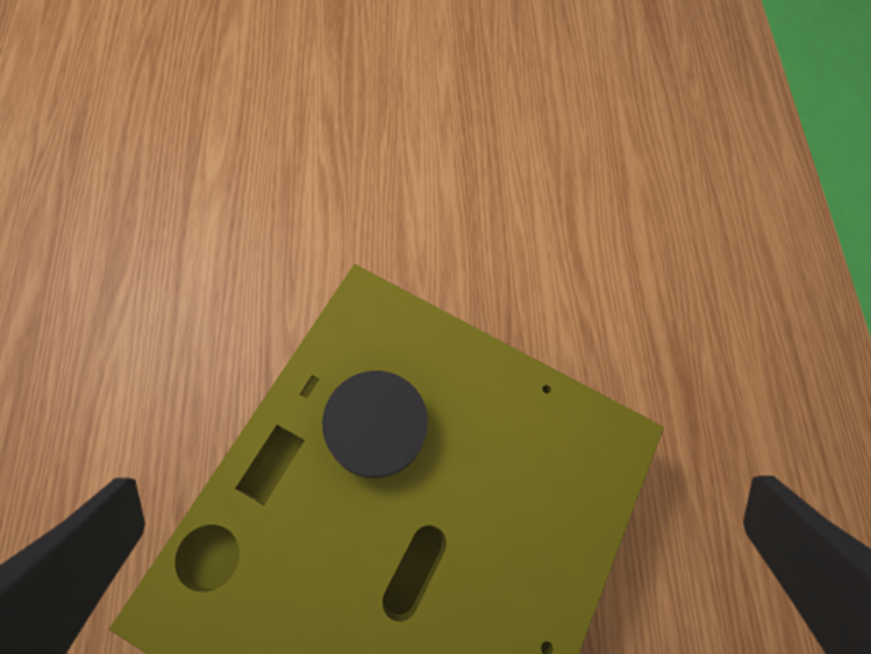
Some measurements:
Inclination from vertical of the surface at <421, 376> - 90 deg
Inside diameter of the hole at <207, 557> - 1 inch
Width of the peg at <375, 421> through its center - 2 inches
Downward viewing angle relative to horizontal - 69 deg
